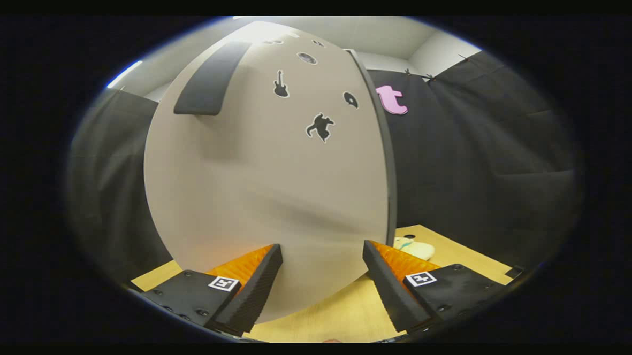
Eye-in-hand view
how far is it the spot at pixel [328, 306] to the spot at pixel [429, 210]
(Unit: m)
About 0.996 meters
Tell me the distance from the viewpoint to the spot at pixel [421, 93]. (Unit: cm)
About 100.6 centimeters
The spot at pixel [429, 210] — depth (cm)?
About 98.2 centimeters
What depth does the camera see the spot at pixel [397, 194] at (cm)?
About 101.2 centimeters
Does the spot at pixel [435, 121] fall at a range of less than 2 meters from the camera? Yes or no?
Yes
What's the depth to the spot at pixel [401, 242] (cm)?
About 58.8 centimeters
